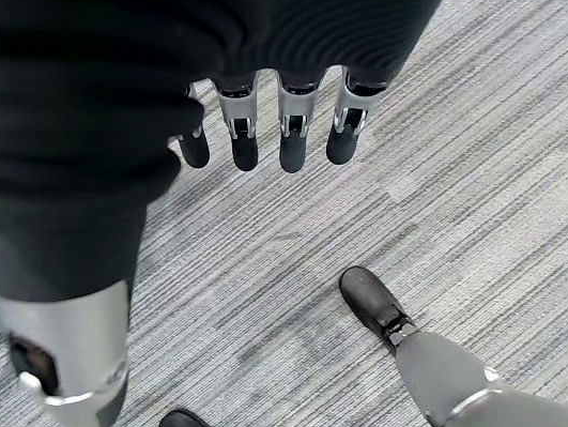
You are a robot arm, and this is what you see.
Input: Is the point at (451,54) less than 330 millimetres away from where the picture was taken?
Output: No.
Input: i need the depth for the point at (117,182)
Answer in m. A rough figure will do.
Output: 0.06 metres.
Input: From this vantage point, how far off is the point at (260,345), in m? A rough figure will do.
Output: It's roughly 0.54 metres from the lens.
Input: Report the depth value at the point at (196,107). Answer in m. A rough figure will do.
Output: Close to 0.07 metres.
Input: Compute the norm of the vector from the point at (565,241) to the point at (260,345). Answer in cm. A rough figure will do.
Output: My estimate is 54 centimetres.
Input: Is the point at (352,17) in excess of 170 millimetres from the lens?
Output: No.
